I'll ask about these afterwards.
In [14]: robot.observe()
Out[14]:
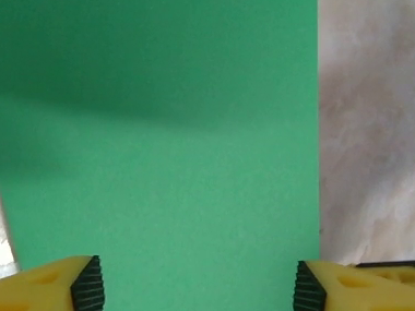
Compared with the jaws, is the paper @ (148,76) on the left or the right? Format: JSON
{"value": "left"}

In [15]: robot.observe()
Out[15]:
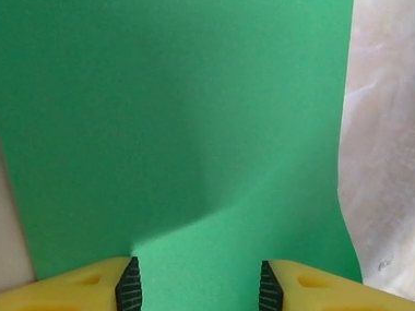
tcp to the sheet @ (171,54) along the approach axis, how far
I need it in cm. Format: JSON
{"value_cm": 1.1}

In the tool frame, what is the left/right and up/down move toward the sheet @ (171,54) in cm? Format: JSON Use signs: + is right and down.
{"right_cm": -0.6, "down_cm": -4.7}

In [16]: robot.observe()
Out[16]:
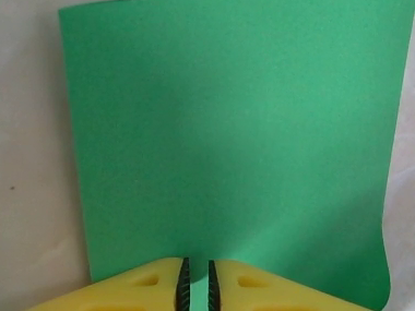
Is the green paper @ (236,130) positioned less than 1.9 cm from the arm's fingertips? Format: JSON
{"value": false}

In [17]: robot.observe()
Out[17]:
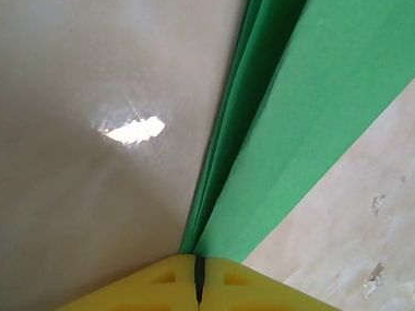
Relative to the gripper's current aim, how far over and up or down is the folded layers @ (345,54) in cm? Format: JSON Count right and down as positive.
{"right_cm": 3.4, "down_cm": -4.2}

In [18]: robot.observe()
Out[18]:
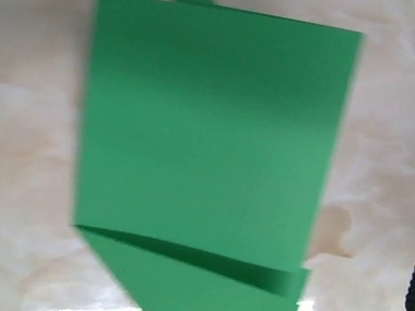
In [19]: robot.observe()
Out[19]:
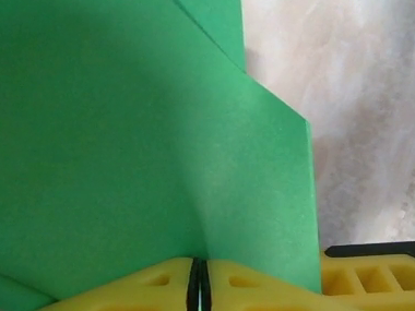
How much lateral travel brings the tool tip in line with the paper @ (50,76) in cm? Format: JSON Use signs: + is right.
{"right_cm": -2.0}

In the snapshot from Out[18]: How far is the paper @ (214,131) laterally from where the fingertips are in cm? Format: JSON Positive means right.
{"right_cm": 0.6}

